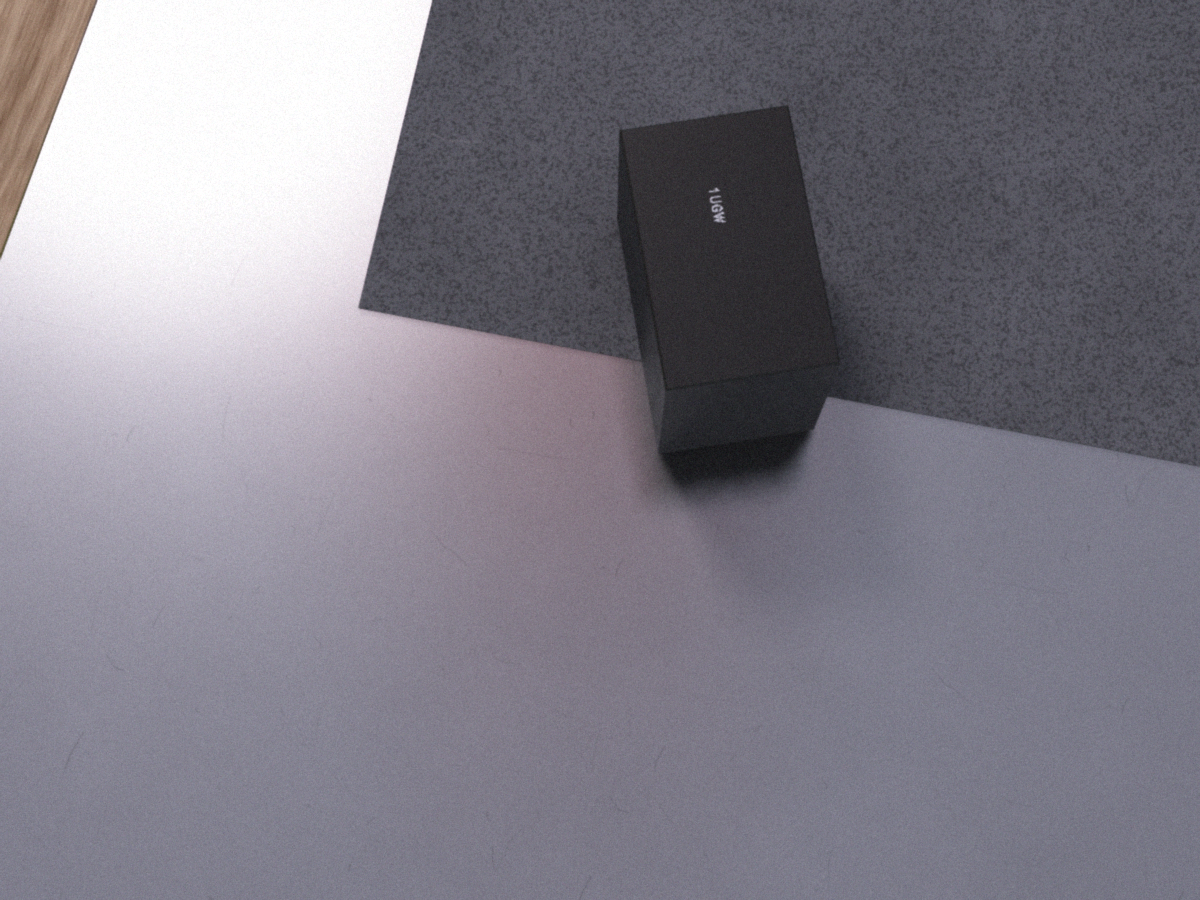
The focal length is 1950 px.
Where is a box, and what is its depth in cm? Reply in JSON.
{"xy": [724, 279], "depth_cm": 67.1}
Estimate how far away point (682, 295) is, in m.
0.670
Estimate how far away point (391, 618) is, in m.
0.731
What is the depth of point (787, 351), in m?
0.665
